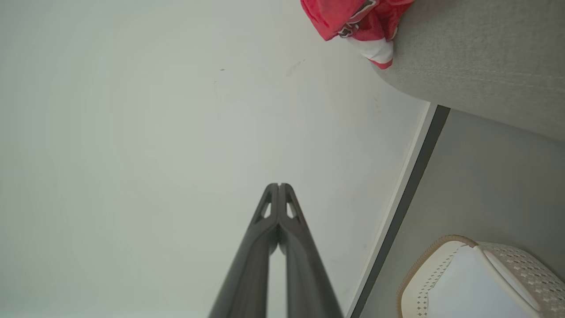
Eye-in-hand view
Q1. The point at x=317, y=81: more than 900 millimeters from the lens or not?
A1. No.

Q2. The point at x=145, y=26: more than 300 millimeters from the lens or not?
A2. Yes.

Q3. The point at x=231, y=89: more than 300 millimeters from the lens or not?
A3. Yes.

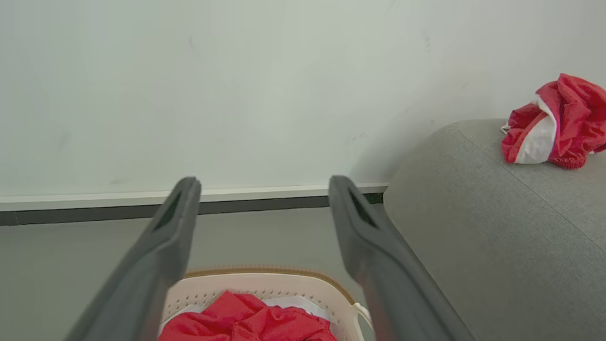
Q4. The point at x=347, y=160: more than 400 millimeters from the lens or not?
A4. Yes.

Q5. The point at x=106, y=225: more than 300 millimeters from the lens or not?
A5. Yes.

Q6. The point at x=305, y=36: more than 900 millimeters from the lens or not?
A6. No.

